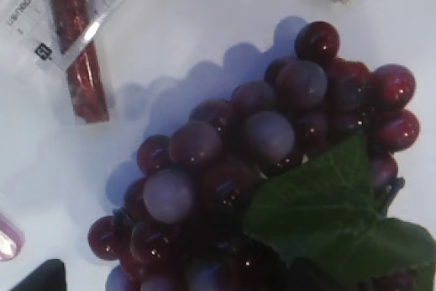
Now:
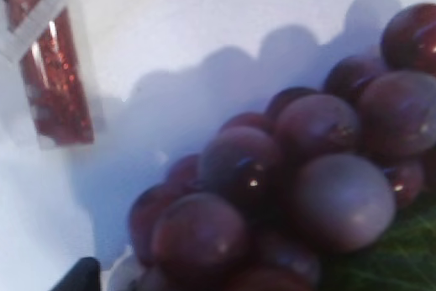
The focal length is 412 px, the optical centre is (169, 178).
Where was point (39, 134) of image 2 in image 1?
[76, 115]
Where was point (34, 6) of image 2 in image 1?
[76, 39]
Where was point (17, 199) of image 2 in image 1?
[60, 161]
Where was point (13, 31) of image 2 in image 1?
[64, 53]
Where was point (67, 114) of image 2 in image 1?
[93, 102]
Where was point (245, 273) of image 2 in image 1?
moved
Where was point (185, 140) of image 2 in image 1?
[168, 121]
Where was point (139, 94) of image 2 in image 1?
[137, 92]
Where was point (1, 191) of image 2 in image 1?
[51, 155]
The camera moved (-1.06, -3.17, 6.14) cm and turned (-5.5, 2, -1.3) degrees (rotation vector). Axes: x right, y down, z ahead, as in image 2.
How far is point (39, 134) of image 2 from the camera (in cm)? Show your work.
Same point in image 1: (76, 115)
Lens distortion: small
Without the rotation = (76, 115) rotated by (5.5, -2, 1.3) degrees = (61, 71)
Parallax in y = 71 - 134 = -63 px
Pixels from centre = 71 - 178 = -107 px
Depth = (focal length * move down - pixels from centre * move ahead) / parallax = (412 * (-3.17) - (-107) * 6.14) / (-63) = (-1306.04 - (-656.98)) / (-63) = -649.06 / (-63) = 10.3 cm
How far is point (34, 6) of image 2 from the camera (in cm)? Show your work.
Same point in image 1: (76, 39)
Lens distortion: small
Without the rotation = (76, 39) rotated by (5.5, -2, 1.3) degrees = (61, -10)
Parallax in x = 61 - 34 = 27 px
Pixels from centre = 61 - 169 = -108 px
Depth = (focal length * move right - pixels from centre * move ahead) / parallax = (412 * (-1.06) - (-108) * 6.14) / 27 = (-436.72 - (-663.12)) / 27 = 226.4 / 27 = 8.4 cm
